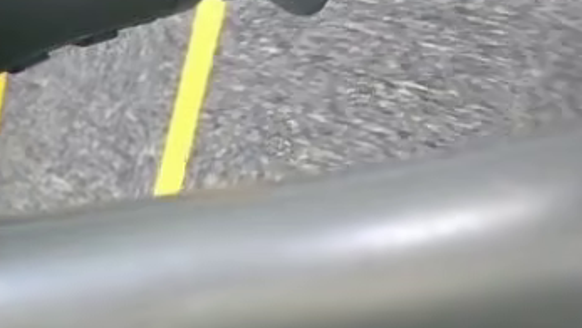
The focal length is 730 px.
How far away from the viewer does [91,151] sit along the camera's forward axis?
89.8 cm

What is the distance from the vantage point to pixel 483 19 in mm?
570

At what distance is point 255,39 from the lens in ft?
2.403

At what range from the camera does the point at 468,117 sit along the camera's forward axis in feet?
1.881

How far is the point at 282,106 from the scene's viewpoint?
703 millimetres

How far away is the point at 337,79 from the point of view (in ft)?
2.176

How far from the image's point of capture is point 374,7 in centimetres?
64.2

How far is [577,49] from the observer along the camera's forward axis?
1.698ft
